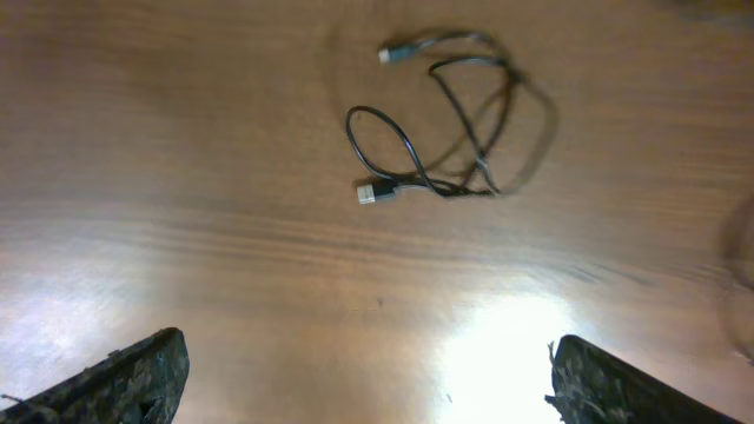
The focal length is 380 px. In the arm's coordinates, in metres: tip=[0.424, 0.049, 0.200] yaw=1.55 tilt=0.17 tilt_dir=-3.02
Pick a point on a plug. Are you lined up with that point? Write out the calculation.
Plug: at (375, 192)
Where the gripper would land: (381, 185)
Gap right in the picture ≈ -0.005 m
Gap up in the picture ≈ -0.005 m
Picture right, in the arm's axes = (cos(yaw), sin(yaw)) = (cos(1.55), sin(1.55)) = (0.021, 1.000)
Picture up, in the arm's axes = (-sin(yaw), cos(yaw)) = (-1.000, 0.021)
Move = gap right × picture right + gap up × picture up = -0.005 × (0.021, 1.000) + (-0.005) × (-1.000, 0.021) = (0.005, -0.005) m
Target = tip + move = (0.424, 0.049) + (0.005, -0.005) = (0.429, 0.044) m
Distance to move = √(0.005² + (-0.005)²) = 0.007 m
Lined up (within 0.02 m)? 0.007 < 0.02, so yes
